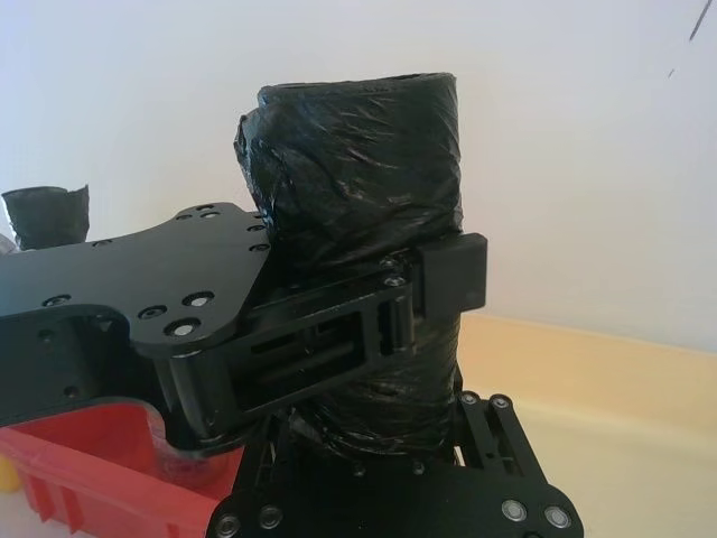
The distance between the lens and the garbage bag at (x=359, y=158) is 3.7 inches.
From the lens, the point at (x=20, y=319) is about 3.2 inches away.
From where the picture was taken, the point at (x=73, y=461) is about 9.0 inches away.
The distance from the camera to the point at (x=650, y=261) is 15.1 inches.
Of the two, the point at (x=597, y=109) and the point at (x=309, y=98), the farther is the point at (x=597, y=109).
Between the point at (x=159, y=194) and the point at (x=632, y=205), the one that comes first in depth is the point at (x=632, y=205).
